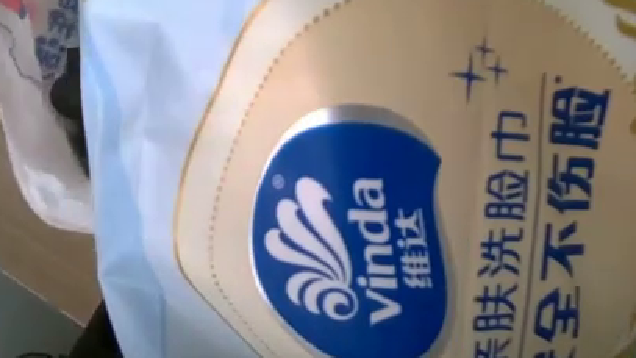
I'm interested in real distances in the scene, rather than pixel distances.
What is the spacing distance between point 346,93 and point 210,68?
0.053 feet

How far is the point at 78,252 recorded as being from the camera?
404mm

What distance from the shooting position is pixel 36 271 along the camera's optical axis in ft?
1.293

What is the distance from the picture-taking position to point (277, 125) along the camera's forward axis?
60 mm

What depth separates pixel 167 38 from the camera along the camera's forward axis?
6.1 centimetres

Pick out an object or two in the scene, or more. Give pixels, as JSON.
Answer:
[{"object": "tissue pack", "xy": [418, 233]}]

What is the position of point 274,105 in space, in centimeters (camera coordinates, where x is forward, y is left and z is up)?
(6.0, 0.5, 0.8)

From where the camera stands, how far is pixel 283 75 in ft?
0.194

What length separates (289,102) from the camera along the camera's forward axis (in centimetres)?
5.9

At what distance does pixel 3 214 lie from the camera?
1.314 feet

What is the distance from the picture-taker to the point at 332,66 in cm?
5.8

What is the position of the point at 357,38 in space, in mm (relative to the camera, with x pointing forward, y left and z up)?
(57, -4, 15)
